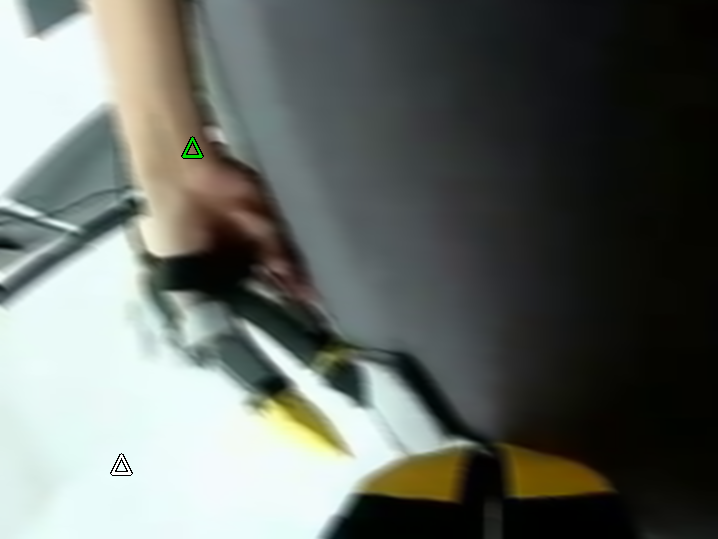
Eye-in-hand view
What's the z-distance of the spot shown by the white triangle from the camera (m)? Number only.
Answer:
0.671
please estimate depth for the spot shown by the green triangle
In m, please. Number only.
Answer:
0.260
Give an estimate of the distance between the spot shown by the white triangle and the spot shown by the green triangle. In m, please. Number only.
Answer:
0.666
